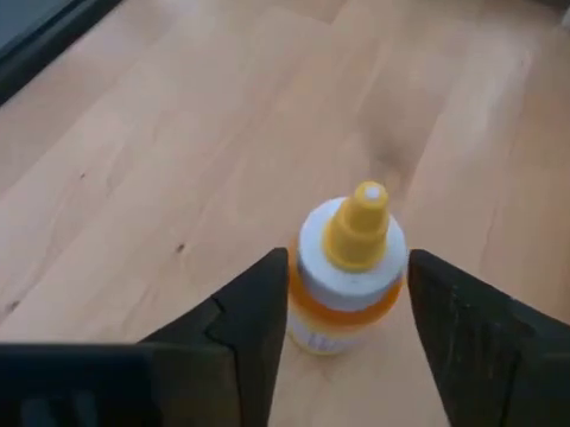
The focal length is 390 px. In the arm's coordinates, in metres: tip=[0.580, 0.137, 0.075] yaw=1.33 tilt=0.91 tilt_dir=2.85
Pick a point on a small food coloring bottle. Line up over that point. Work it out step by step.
Small food coloring bottle: at (346, 279)
Where the gripper would land: (348, 277)
Error right in the image ≈ -0.002 m
Error up in the image ≈ -0.004 m
Image right, in the arm's axes = (cos(yaw), sin(yaw)) = (cos(1.33), sin(1.33)) = (0.238, 0.971)
Image up, in the arm's axes = (-sin(yaw), cos(yaw)) = (-0.971, 0.238)
Move = error right × image right + error up × image up = -0.002 × (0.238, 0.971) + (-0.004) × (-0.971, 0.238) = (0.003, -0.003) m
Goal = tip + move = (0.580, 0.137) + (0.003, -0.003) = (0.583, 0.134) m
Length of the move = √(0.003² + (-0.003)²) = 0.004 m
Lined up to begin with (within 0.02 m)? 0.004 < 0.02, so yes
